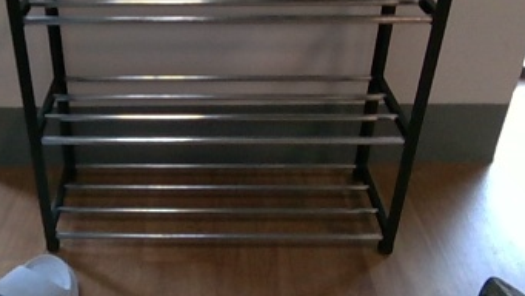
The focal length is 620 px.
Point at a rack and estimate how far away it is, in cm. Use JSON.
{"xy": [287, 170], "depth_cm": 104.3}
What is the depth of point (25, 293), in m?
0.723
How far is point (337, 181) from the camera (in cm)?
101.2
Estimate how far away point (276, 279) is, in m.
0.831
